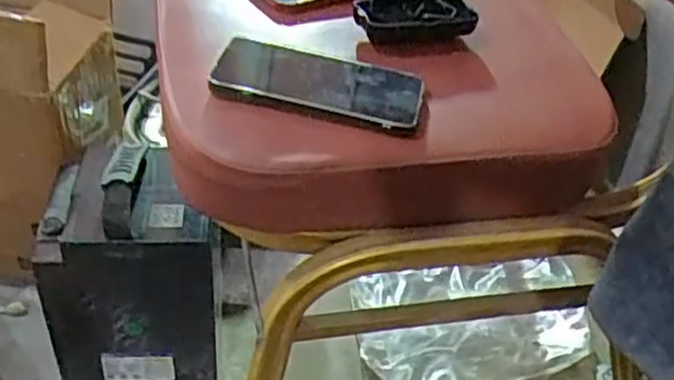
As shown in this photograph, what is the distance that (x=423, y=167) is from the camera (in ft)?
1.774

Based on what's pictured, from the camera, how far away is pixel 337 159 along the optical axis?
520 mm

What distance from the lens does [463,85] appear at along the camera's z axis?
617 millimetres

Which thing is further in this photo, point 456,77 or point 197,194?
point 456,77

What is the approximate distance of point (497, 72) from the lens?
64.2 centimetres

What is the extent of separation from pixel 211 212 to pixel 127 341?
1.126 feet

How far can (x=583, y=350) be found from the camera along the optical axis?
0.987 metres

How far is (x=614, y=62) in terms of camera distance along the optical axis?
1030 millimetres

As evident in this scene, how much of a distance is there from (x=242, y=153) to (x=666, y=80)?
0.735m

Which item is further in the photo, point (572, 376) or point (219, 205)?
point (572, 376)

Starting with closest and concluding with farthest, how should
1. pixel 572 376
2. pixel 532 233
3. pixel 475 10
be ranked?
pixel 532 233
pixel 475 10
pixel 572 376

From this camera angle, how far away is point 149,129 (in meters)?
1.124

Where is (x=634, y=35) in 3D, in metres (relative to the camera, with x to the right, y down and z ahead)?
(0.414, -0.215, 1.014)

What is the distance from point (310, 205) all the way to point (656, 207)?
0.807ft

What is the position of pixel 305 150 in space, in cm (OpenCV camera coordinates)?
(-2.2, -2.8, 51.7)

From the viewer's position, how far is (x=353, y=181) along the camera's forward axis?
20.87 inches

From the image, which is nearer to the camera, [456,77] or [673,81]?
[456,77]

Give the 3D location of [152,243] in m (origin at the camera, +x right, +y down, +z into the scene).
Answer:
(-0.182, 0.053, 0.723)

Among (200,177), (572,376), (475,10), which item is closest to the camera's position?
(200,177)

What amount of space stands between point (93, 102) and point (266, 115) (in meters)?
0.460

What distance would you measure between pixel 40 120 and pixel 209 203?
0.342 meters

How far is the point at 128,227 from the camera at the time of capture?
2.303ft
